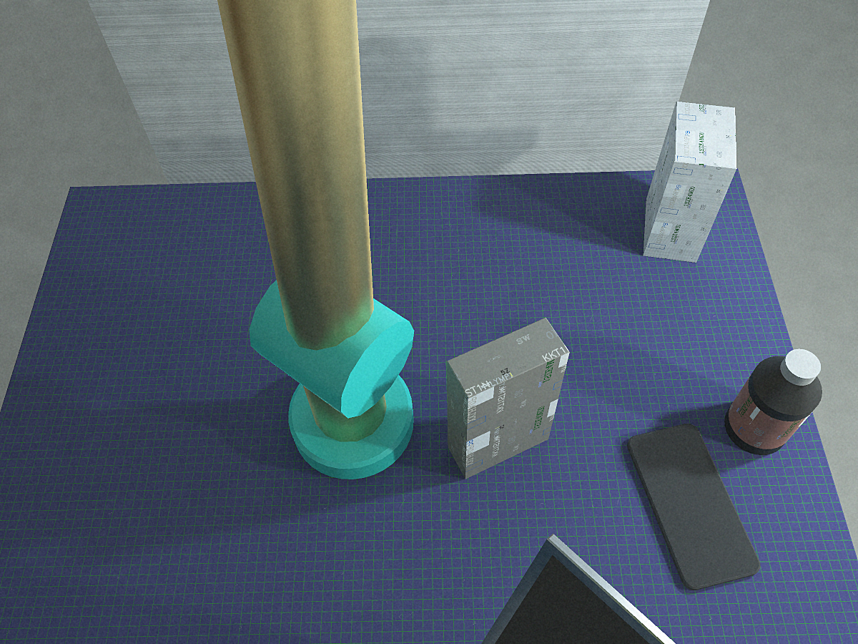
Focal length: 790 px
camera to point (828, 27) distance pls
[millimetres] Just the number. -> 2286
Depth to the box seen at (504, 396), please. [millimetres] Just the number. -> 664
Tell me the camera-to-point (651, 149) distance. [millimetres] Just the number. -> 1353
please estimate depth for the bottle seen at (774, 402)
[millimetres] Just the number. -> 712
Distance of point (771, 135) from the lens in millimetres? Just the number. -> 2058
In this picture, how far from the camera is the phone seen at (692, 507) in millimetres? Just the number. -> 751
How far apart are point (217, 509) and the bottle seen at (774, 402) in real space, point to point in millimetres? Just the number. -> 535
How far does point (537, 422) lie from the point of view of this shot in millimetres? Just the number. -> 748
